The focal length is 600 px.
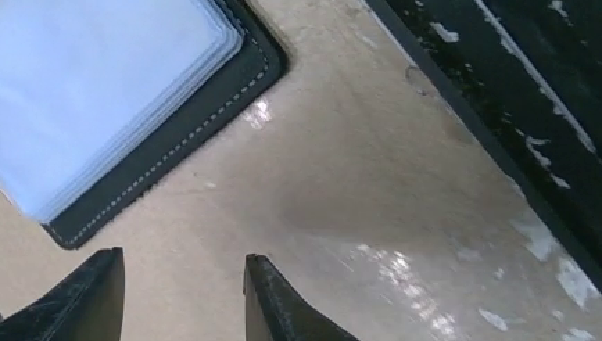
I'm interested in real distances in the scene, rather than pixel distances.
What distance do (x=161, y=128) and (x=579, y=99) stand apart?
9.8 centimetres

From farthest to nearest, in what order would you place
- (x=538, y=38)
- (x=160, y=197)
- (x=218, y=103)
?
(x=160, y=197) → (x=218, y=103) → (x=538, y=38)

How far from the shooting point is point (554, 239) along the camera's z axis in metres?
0.144

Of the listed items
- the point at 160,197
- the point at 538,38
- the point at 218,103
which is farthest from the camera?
the point at 160,197

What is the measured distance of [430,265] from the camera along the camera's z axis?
6.10 inches

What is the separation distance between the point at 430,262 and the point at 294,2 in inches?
2.85

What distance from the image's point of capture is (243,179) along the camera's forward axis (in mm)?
163

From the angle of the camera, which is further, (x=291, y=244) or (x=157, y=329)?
(x=157, y=329)

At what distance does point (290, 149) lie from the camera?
156 millimetres

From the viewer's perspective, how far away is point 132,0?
145 millimetres

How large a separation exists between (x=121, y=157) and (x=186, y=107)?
27mm

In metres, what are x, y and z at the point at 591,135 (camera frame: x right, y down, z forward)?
(0.058, -0.007, 0.130)

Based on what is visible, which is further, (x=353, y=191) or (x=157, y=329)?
(x=157, y=329)

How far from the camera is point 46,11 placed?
15.3cm

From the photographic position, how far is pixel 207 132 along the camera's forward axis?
157mm

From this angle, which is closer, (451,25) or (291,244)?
(451,25)

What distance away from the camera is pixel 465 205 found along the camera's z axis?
14.7 centimetres

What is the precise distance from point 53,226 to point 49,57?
5.9 cm

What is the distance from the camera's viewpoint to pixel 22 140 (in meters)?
0.171

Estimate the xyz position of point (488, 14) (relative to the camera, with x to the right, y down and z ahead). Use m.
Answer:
(0.038, -0.032, 0.128)

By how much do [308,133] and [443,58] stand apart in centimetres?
3.7

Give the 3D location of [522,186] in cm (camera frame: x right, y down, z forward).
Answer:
(4.8, 0.4, 14.1)

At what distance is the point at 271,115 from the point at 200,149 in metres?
0.024
